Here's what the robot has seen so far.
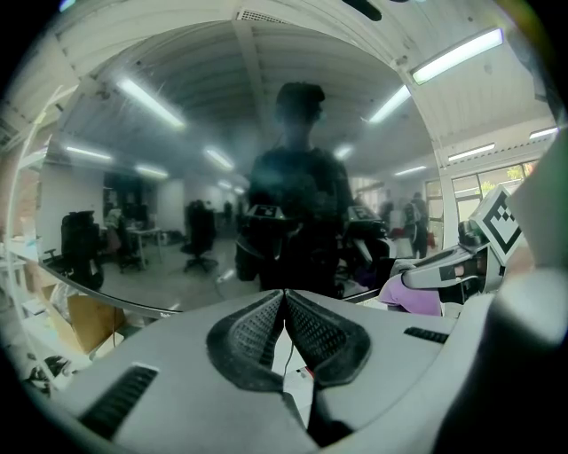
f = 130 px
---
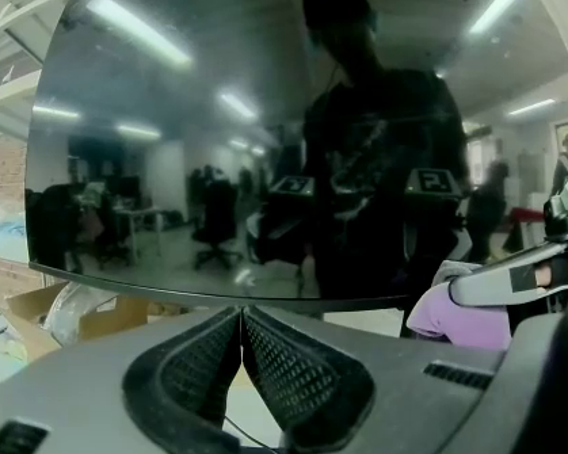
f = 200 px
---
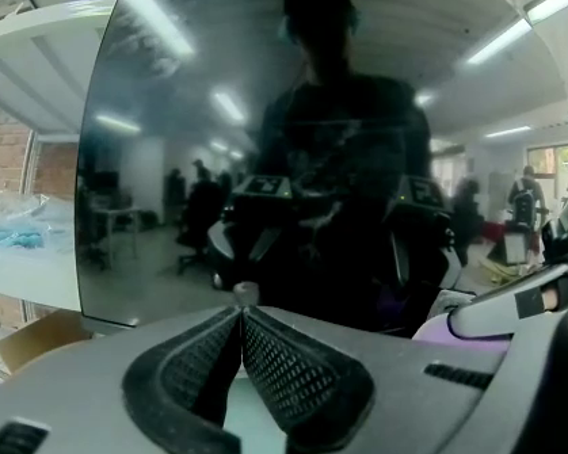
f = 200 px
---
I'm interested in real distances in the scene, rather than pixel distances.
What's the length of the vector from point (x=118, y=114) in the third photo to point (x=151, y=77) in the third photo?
4.4 centimeters
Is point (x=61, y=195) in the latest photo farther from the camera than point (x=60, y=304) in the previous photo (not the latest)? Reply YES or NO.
YES
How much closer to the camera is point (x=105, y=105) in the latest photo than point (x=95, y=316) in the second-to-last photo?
23.5 centimeters
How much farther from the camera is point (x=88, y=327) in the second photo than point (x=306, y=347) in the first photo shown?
24.5 centimeters
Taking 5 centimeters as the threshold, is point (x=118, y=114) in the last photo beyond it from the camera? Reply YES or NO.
YES
